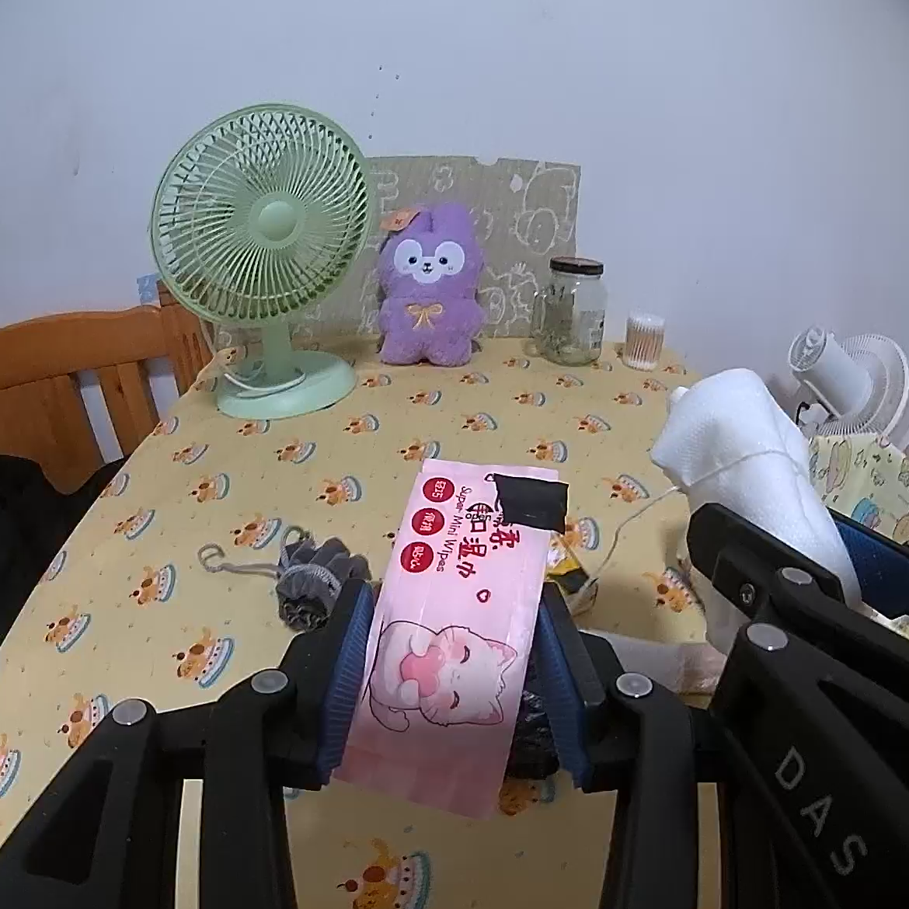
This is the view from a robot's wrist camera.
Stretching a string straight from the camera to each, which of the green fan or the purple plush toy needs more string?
the purple plush toy
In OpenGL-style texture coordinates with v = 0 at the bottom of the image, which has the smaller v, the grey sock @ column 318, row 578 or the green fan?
the grey sock
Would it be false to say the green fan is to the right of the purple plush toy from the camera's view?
yes
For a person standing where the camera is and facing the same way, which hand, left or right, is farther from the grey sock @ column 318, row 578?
right
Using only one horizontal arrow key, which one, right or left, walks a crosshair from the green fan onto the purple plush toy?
right
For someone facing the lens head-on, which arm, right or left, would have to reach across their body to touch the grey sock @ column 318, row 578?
left
